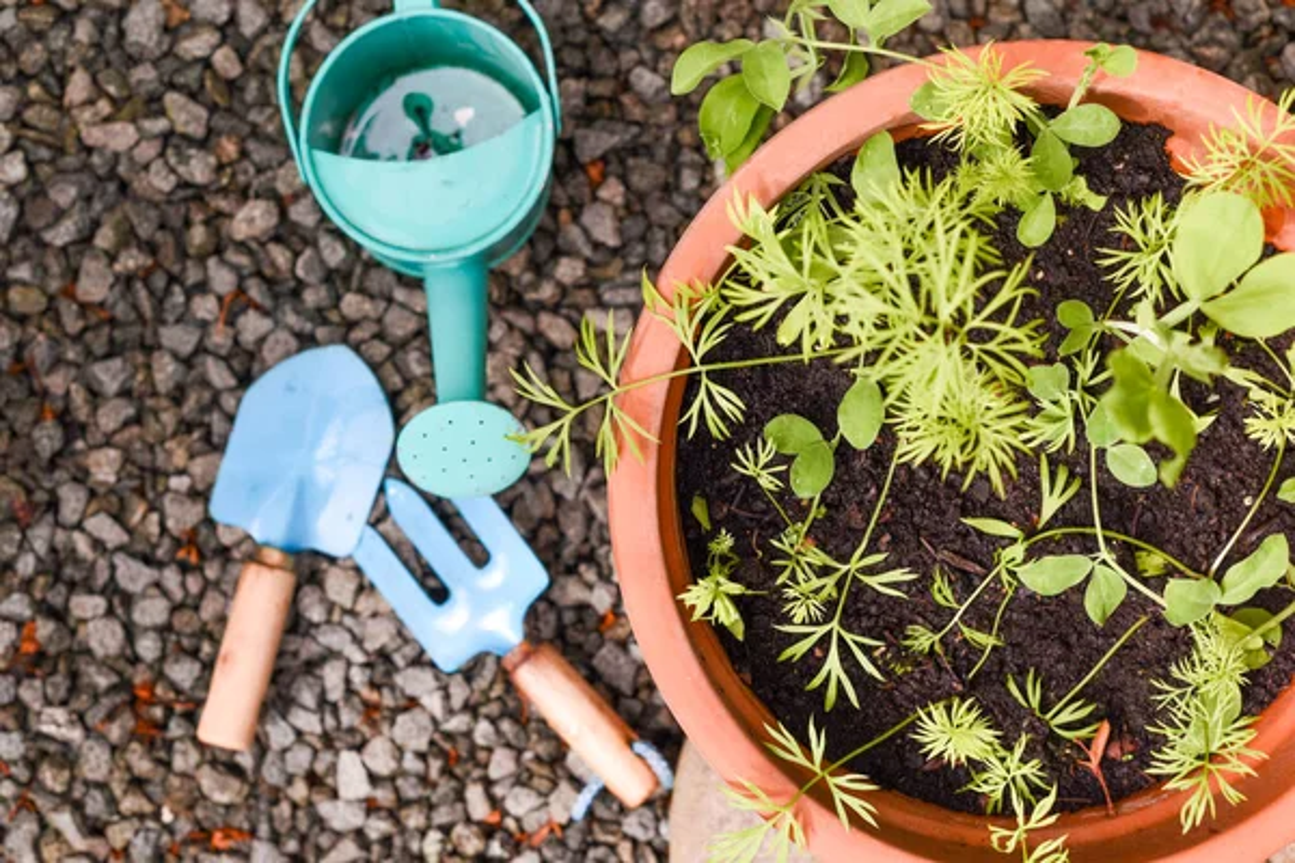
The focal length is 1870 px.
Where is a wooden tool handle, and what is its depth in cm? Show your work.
Position in the image: (247, 652)
Endpoints: (221, 747), (275, 551)
Span in the image = sqrt((275 - 221)**2 + (747 - 551)**2) = 203 px
Real span ~ 9.4 cm
Depth = focal length * real span / span in the image = 1870 * 9.4 / 203 = 86.6 cm
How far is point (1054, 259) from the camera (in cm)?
73.1
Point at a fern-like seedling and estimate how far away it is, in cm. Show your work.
Position in the image: (1205, 725)
Endpoints: (1198, 825), (1211, 618)
Span in the image = sqrt((1211 - 1198)**2 + (825 - 618)**2) = 207 px
Real span ~ 8.0 cm
Depth = focal length * real span / span in the image = 1870 * 8.0 / 207 = 72.3 cm
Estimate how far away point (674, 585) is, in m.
0.728
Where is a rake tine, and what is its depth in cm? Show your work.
Position in the image: (428, 533)
Endpoints: (387, 482), (462, 585)
Span in the image = sqrt((462 - 387)**2 + (585 - 482)**2) = 127 px
Real span ~ 6.1 cm
Depth = focal length * real span / span in the image = 1870 * 6.1 / 127 = 89.8 cm
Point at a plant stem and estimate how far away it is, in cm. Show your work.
Position in the image: (864, 542)
Endpoints: (834, 641), (896, 447)
Span in the image = sqrt((896 - 834)**2 + (641 - 447)**2) = 204 px
Real span ~ 7.9 cm
Depth = focal length * real span / span in the image = 1870 * 7.9 / 204 = 72.4 cm
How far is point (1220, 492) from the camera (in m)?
0.737
